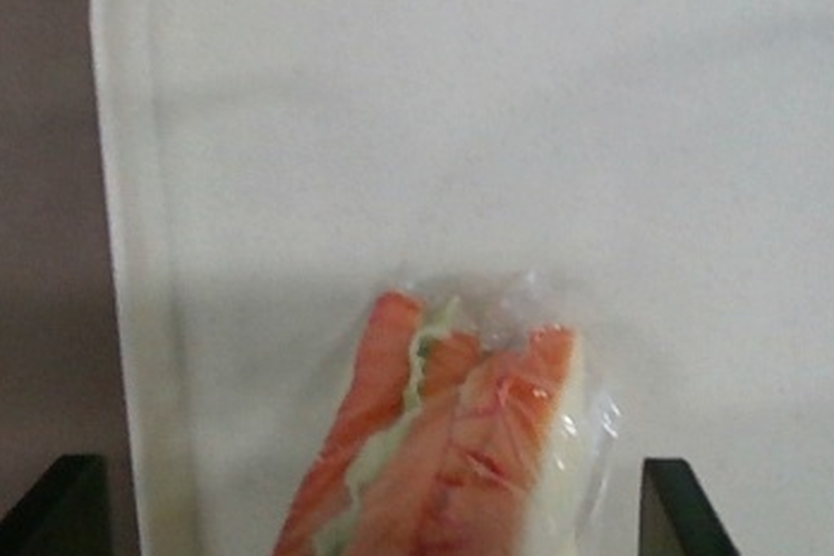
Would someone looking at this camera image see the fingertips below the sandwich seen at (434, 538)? No.
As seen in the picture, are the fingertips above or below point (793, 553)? The fingertips appear above point (793, 553) in the picture.
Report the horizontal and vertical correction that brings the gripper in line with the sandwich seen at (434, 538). Needs 0.009m to the right and 0.013m down to point at the sandwich seen at (434, 538).
